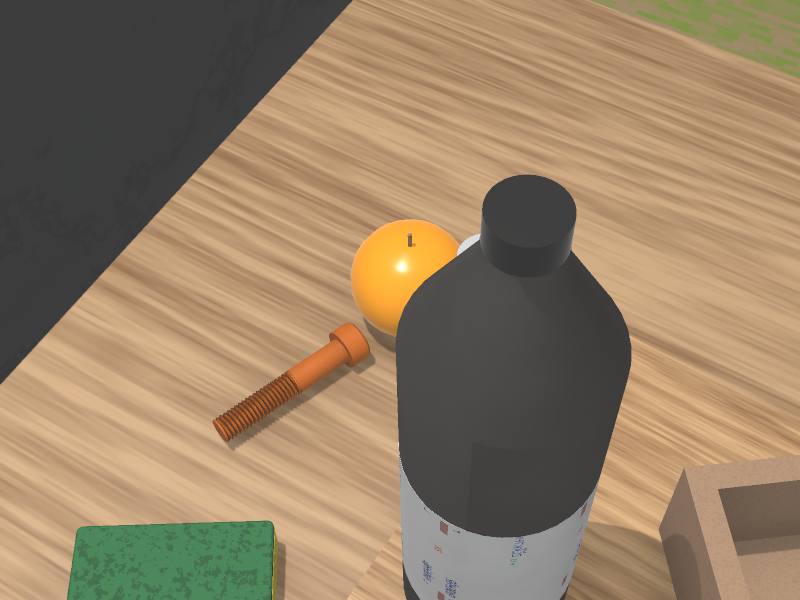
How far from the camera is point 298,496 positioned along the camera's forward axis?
2.142ft

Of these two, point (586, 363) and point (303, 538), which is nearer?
point (586, 363)

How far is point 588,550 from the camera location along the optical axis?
630 millimetres

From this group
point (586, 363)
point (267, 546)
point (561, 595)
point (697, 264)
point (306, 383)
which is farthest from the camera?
point (697, 264)

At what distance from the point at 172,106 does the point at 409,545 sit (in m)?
0.40

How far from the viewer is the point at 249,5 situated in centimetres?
83.9

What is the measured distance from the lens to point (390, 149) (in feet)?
2.63

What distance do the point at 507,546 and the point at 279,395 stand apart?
0.756 ft

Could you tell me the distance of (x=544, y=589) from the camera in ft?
1.75

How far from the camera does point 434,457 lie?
1.431ft

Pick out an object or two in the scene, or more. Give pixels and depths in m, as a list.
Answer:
- bottle (506, 404): 0.398 m

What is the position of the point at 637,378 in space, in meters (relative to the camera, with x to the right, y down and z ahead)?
(0.142, 0.047, 0.692)

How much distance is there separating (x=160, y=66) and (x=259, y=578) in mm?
359

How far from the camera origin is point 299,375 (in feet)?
2.22

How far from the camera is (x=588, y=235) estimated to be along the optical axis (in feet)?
2.48

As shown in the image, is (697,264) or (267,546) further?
(697,264)

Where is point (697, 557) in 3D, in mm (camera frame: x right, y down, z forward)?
(146, 127, 567)

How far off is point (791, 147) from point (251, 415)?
1.370 feet
